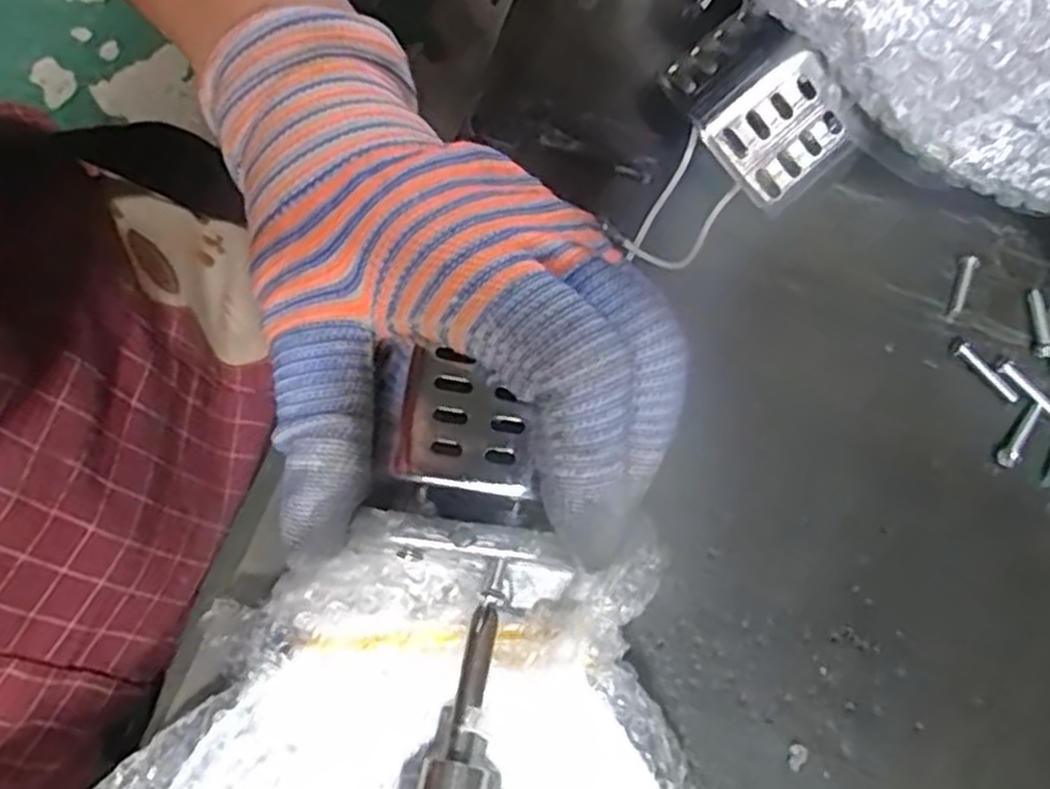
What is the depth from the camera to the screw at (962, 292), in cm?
25.0
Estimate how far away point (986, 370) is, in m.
0.236
